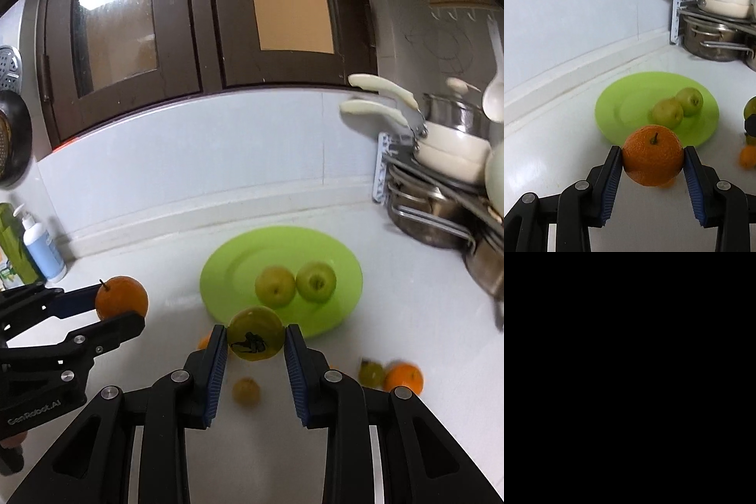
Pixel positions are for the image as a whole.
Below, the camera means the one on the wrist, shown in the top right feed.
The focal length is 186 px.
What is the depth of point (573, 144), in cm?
27.9
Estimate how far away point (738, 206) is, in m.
0.06
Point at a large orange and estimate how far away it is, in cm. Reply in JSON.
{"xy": [653, 155], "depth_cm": 10.2}
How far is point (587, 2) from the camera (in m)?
0.34
